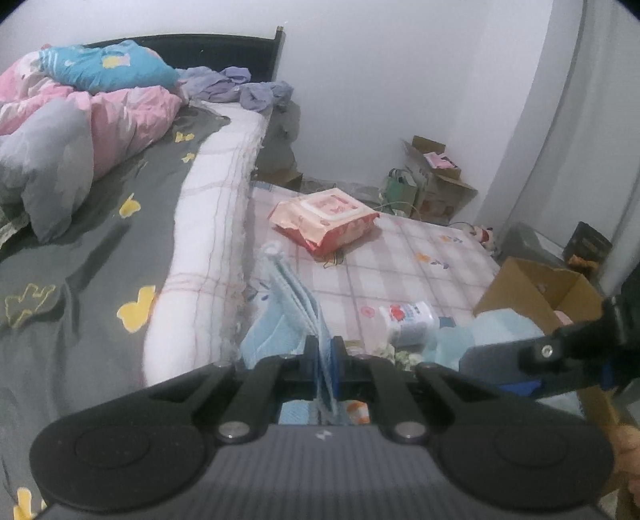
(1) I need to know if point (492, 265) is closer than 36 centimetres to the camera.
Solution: nope
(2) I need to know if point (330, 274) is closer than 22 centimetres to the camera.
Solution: nope
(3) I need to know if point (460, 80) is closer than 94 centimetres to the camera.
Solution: nope
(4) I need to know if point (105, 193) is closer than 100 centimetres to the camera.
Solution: yep
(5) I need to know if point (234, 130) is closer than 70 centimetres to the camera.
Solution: nope
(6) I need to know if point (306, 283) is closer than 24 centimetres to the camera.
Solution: nope
